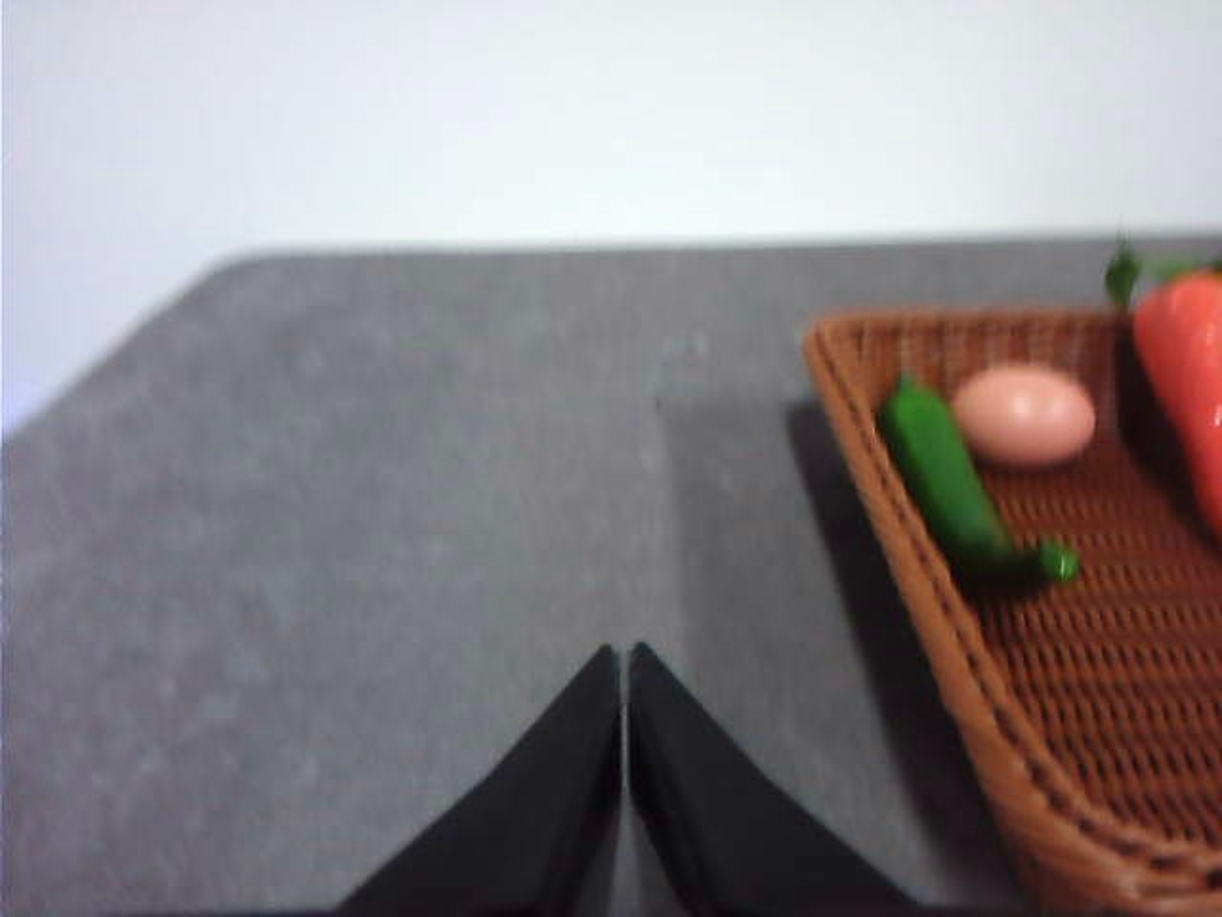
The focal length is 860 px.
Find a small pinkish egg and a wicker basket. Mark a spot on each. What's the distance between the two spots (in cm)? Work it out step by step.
Small pinkish egg: at (1026, 413), depth ~ 36.5 cm
Wicker basket: at (898, 518), depth ~ 26.9 cm
Gap across the image ~ 9.1 cm
Depth gap = 36.5 - 26.9 = 9.6 cm
Distance = sqrt(gap across the image**2 + depth gap**2) = sqrt(9.1**2 + 9.6**2) = 13.2 cm
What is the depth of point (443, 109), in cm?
65.7
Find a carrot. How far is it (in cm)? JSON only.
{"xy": [1184, 373], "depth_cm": 35.3}
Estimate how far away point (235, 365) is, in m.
0.527
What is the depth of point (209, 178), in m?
0.678
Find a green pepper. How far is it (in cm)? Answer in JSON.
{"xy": [949, 480], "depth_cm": 33.2}
